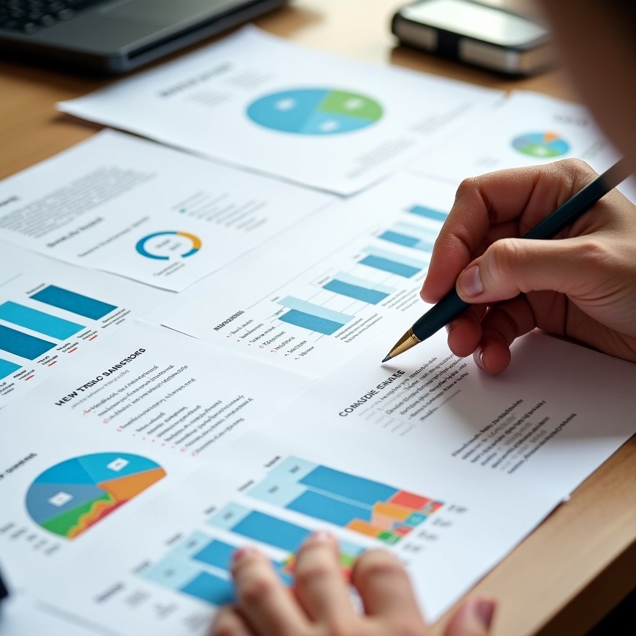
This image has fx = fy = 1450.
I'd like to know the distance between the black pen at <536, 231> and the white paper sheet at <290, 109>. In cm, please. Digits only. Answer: 27.8
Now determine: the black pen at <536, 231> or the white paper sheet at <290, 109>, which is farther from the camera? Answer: white paper sheet
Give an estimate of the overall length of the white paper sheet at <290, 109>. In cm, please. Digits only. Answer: 25.8
